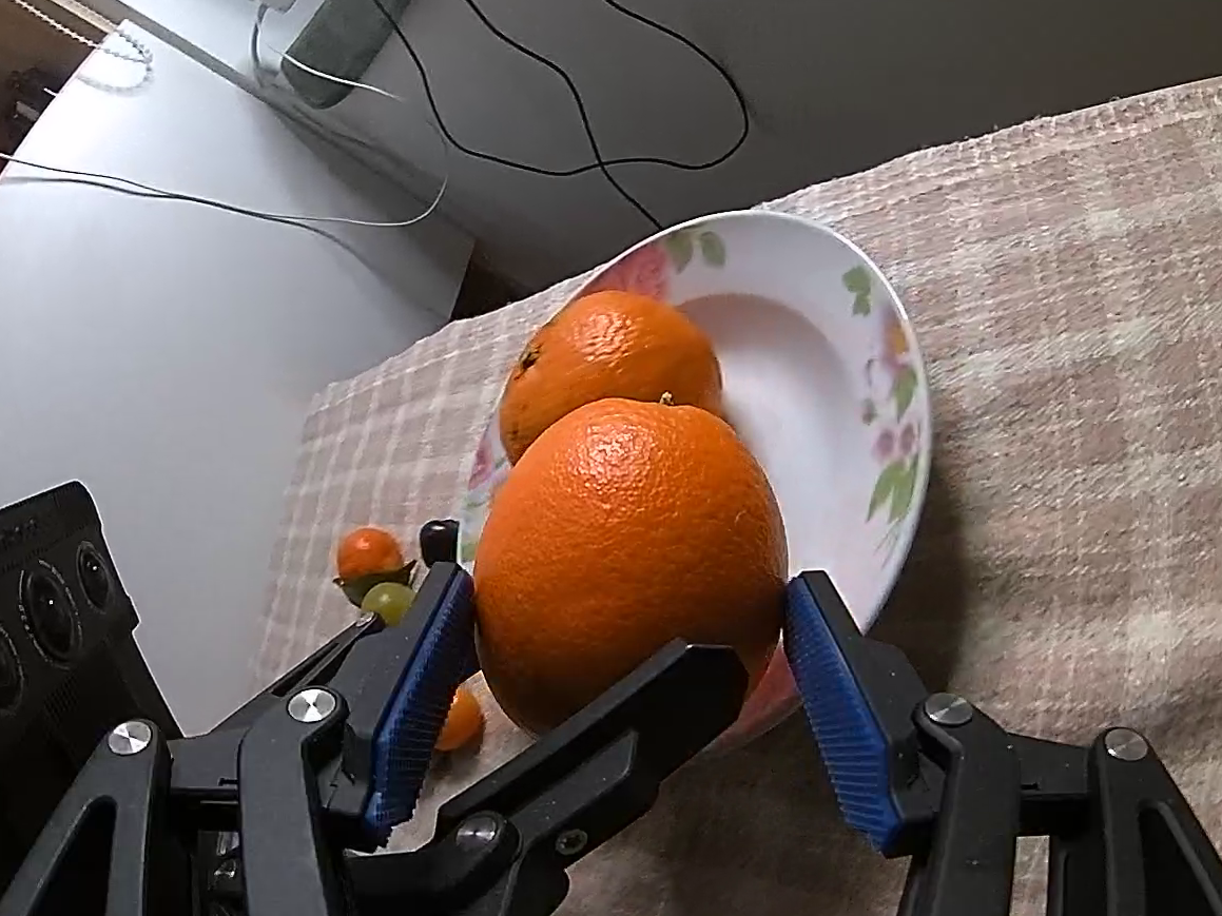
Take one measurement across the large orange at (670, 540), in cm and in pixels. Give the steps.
Actual size ≈ 5.8 cm
Edges: (476, 589), (779, 514)
Size in the image = √((779 - 476)² + (589 - 514)²) = 312 px
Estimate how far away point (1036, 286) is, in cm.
16.2
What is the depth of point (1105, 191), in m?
0.15
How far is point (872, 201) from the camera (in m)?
0.22
